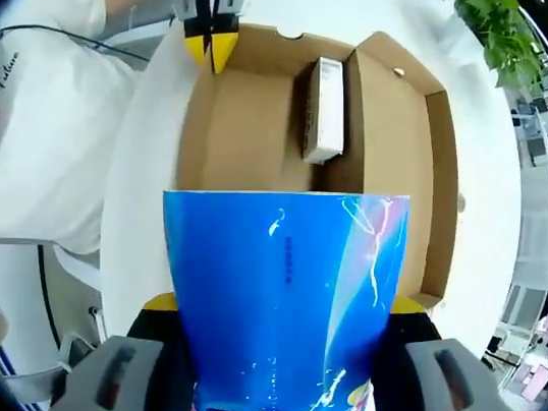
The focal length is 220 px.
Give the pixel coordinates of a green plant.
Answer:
[492,12]

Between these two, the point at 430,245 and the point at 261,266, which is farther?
the point at 430,245

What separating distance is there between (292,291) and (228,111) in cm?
24.1

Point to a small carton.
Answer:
[323, 106]

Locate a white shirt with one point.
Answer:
[25,114]

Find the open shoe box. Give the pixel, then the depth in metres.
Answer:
(239, 134), 0.248 metres

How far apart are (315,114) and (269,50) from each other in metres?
0.097

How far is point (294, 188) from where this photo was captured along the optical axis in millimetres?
256

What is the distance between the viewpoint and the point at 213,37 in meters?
0.152

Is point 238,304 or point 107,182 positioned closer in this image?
point 238,304

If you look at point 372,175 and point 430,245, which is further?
point 430,245

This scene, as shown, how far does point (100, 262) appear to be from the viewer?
21.8cm

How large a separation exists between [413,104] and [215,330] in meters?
0.312

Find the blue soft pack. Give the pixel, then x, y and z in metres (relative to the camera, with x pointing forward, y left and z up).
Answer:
[285, 302], at (0.064, -0.004, -0.031)

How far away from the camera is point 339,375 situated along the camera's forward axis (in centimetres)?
6.1

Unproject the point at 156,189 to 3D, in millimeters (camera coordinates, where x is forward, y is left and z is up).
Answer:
(235, 144, 18)

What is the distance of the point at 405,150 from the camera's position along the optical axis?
0.208 metres

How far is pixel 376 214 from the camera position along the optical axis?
67 millimetres

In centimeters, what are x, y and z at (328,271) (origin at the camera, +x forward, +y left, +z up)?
(6.4, -1.7, -2.1)

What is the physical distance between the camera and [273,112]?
10.03 inches

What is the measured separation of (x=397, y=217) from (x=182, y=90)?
28.9 cm

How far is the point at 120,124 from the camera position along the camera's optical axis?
0.747ft
